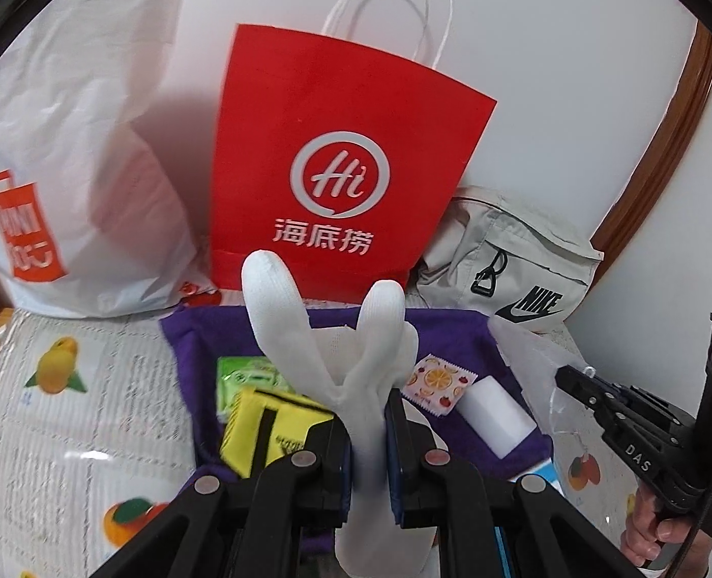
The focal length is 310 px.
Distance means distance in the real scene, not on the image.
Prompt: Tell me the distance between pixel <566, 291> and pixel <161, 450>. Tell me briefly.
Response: Straight-line distance, pixel <566, 291> to pixel <161, 450>: 54.7 centimetres.

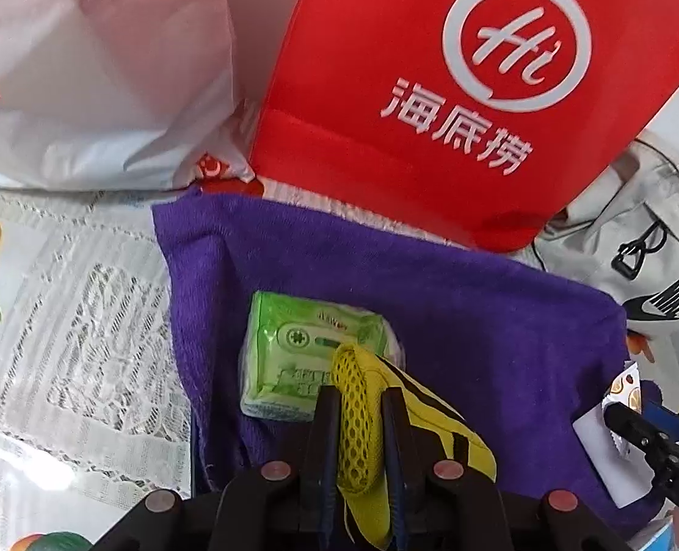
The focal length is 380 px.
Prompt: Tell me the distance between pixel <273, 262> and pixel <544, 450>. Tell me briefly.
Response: Straight-line distance, pixel <273, 262> to pixel <544, 450>: 20.5 centimetres.

